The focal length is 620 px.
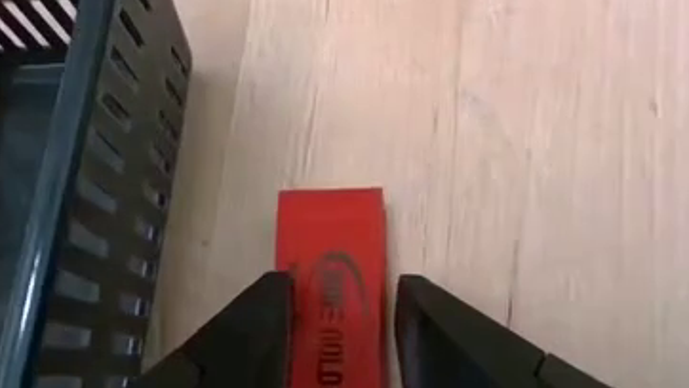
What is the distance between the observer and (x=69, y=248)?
75mm

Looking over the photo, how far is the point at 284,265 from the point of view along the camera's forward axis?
11.3 cm

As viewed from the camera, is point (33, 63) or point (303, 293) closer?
point (303, 293)

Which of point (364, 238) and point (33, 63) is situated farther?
point (33, 63)

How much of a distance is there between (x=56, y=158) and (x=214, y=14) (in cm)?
8.0

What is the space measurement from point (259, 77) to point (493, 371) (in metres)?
0.088

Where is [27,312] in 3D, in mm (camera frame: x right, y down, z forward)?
(-37, 14, 68)

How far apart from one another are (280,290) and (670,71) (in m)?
0.084

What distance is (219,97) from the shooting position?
13.7cm

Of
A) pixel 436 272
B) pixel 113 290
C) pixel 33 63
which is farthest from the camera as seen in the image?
pixel 33 63

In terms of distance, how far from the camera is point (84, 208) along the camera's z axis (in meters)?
0.079

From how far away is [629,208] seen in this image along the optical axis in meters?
0.115

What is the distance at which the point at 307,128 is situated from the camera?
13.1cm

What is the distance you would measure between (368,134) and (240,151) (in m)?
0.028

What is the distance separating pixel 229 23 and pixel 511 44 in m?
0.063

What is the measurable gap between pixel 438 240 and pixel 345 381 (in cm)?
3.2

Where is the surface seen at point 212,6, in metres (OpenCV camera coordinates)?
(-0.032, -0.045, 0.146)

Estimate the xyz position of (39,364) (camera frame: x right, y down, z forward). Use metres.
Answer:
(-0.036, 0.020, 0.070)

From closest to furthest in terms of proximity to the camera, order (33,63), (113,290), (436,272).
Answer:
1. (113,290)
2. (436,272)
3. (33,63)

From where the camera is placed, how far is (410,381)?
97 millimetres

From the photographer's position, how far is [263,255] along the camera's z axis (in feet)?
0.408

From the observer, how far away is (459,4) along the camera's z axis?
0.435ft

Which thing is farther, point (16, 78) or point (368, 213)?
point (16, 78)
